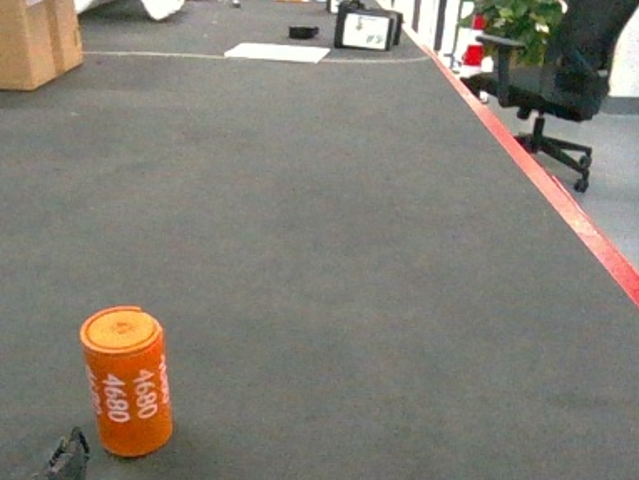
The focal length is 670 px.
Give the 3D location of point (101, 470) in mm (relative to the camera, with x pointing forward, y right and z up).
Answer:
(376, -128, -135)

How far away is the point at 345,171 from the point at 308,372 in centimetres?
43.9

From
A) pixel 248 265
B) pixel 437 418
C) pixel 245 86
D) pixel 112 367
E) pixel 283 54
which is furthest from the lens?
pixel 283 54

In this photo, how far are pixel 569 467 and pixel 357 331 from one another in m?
0.187

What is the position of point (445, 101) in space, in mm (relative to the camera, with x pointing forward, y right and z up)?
(1217, 217, 239)

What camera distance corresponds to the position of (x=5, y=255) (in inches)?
24.28

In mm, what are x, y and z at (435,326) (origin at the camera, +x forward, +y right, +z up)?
(548, 93, -71)

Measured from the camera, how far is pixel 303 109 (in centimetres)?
113.1

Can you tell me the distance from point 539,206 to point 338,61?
0.809 m

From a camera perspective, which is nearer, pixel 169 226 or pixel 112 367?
pixel 112 367

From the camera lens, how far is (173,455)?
0.391 meters

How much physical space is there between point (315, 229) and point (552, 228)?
260 mm

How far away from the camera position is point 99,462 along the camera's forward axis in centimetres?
38.2

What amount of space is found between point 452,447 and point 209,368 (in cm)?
17.5

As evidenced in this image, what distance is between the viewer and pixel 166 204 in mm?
746

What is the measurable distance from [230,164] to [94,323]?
52.7 cm

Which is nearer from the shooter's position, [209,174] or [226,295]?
[226,295]

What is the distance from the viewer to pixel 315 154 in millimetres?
932

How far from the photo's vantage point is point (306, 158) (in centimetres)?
91.6

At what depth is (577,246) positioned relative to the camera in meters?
0.708

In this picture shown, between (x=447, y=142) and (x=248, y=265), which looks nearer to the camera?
(x=248, y=265)

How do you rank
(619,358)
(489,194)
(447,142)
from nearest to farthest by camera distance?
(619,358), (489,194), (447,142)

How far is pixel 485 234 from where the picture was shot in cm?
72.2
